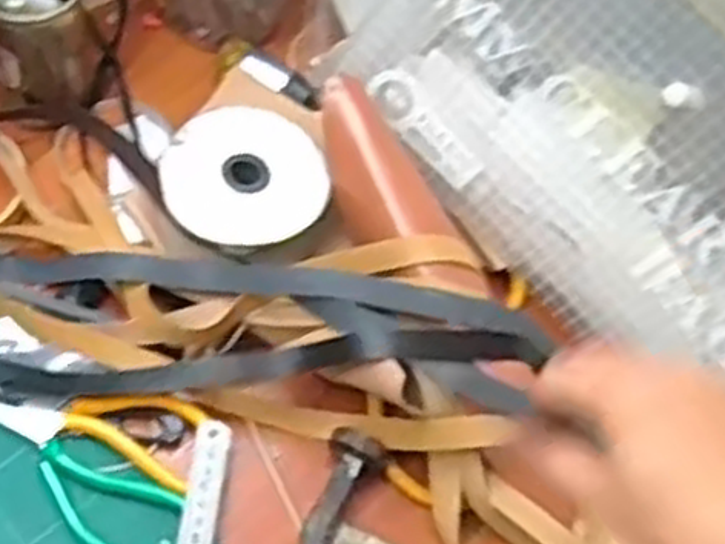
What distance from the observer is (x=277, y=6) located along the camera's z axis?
2.637 feet

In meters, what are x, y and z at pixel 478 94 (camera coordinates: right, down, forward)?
(0.066, -0.106, 0.690)

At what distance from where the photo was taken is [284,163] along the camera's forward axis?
2.222ft

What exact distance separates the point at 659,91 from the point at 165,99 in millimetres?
329

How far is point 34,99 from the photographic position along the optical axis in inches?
27.92

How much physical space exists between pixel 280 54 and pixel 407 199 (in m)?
0.189

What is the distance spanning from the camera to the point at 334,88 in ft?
2.243

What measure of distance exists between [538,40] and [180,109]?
0.254m

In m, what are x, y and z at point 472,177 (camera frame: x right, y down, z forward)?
(0.065, -0.058, 0.710)

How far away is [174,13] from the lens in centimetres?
77.9

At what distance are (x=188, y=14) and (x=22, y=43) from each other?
0.148 m

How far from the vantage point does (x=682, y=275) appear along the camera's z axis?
2.222ft

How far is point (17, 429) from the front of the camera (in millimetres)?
624

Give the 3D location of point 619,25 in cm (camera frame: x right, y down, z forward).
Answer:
(13.4, -13.2, 63.6)

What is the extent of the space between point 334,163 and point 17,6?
0.213 m

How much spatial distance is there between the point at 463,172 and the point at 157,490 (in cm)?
27.5

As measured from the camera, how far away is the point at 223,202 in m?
0.662

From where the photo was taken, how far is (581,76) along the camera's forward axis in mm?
658
